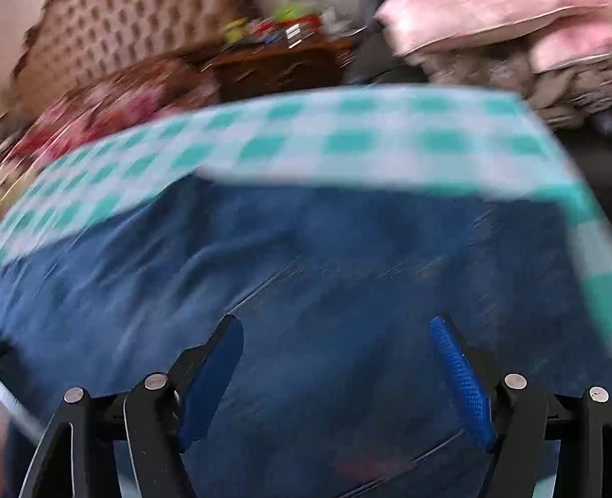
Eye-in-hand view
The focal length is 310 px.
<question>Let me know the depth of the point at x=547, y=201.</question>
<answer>About 219 mm</answer>
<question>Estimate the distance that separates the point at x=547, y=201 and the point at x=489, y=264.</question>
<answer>About 120 mm</answer>
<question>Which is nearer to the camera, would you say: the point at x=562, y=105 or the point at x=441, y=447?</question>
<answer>The point at x=441, y=447</answer>
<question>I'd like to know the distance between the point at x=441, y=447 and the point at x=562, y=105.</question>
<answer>About 788 mm</answer>
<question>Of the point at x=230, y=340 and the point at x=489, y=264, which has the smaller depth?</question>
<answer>The point at x=230, y=340</answer>
